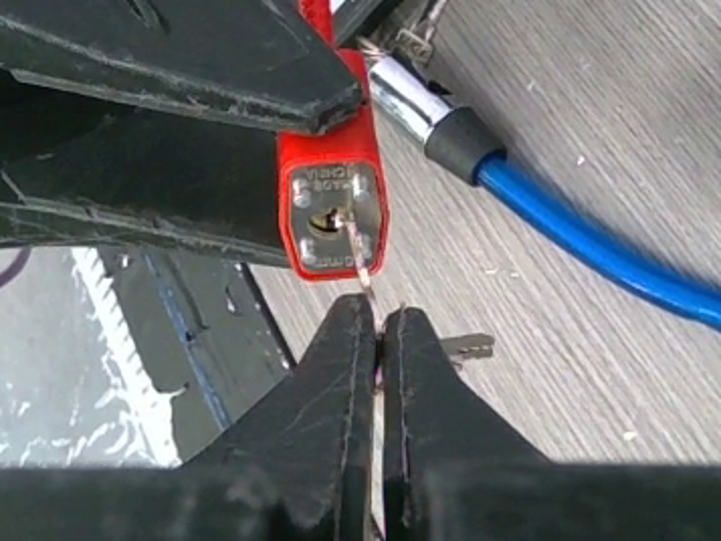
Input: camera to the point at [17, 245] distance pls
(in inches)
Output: 7.7 inches or so.
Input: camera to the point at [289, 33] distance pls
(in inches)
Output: 6.2 inches or so.
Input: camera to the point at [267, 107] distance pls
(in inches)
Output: 5.8 inches or so.
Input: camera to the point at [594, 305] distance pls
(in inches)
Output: 11.8 inches or so.
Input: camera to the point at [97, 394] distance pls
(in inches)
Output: 21.1 inches or so.
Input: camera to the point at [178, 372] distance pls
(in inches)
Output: 18.7 inches or so.
